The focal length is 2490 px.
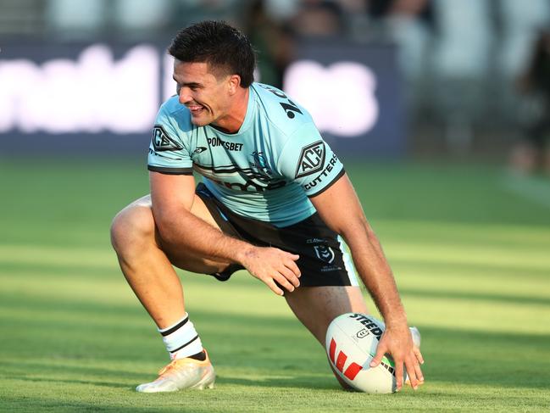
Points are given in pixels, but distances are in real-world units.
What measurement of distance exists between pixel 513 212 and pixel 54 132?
14.3 metres

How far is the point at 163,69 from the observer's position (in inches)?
1571

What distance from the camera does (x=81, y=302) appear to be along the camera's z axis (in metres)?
16.3

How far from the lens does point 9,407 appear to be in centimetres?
976

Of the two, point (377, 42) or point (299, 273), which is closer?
point (299, 273)

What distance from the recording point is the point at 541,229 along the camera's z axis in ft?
81.3

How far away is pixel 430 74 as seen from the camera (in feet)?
151

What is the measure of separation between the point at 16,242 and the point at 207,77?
12005mm

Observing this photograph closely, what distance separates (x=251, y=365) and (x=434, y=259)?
8.28 meters

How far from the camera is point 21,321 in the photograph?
1478 cm

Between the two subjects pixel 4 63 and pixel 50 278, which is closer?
pixel 50 278

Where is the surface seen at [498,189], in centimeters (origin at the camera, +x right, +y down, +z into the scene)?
(301, -23, 3350)

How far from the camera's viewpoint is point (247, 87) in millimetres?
11031

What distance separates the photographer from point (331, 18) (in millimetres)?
43750

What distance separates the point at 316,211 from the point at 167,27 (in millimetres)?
30646

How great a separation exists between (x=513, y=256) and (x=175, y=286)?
31.4ft

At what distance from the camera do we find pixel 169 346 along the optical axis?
37.3 feet

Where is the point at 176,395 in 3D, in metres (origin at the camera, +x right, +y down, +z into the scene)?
(-0.42, 0.81, 10.67)

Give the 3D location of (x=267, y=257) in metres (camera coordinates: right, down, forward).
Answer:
(-0.03, 0.21, 10.32)

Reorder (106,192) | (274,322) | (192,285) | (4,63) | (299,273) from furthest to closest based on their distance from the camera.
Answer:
(4,63) → (106,192) → (192,285) → (274,322) → (299,273)

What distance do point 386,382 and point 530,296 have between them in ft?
20.0

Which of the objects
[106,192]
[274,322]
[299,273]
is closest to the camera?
[299,273]
